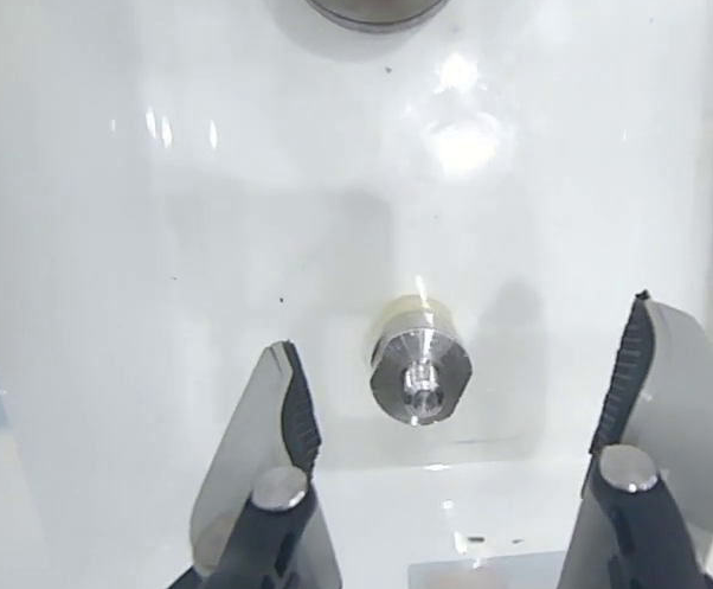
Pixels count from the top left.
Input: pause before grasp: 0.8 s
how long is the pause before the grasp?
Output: the pause before the grasp is 0.8 s.
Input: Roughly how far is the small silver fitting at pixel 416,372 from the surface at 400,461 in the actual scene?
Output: 6.9 cm.
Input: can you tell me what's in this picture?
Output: a small metal fitting sits on a glossy white surface between two gripper fingers, with part of another round object at the top edge.
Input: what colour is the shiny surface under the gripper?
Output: white
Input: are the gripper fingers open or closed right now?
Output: the gripper fingers are open.
